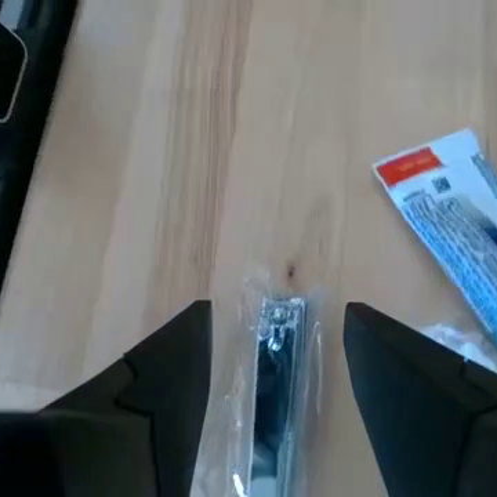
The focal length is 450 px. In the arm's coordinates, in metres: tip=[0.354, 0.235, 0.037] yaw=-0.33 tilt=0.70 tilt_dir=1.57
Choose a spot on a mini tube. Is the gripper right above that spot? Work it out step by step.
Mini tube: pixel (483, 267)
Where the gripper would land: (307, 340)
Offset right in the image ≈ 0.055 m
Offset up in the image ≈ 0.020 m
Image right, in the arm's axes = (cos(yaw), sin(yaw)) = (cos(-0.33), sin(-0.33)) = (0.946, -0.324)
Image up, in the arm's axes = (-sin(yaw), cos(yaw)) = (0.324, 0.946)
Move = offset right × image right + offset up × image up = 0.055 × (0.946, -0.324) + 0.020 × (0.324, 0.946) = (0.059, 0.001) m
Target = tip + move = (0.354, 0.235) + (0.059, 0.001) = (0.413, 0.236) m
Distance to move = √(0.059² + 0.001²) = 0.059 m
Lined up (within 0.02 m)? 0.059 ≥ 0.02, so no
